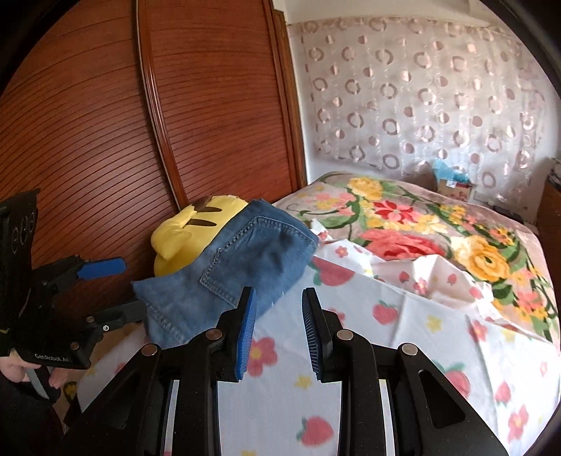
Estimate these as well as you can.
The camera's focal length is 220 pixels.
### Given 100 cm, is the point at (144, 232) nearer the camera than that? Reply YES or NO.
YES

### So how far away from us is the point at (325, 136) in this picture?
197.4 cm

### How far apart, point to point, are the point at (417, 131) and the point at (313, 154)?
111.2 cm

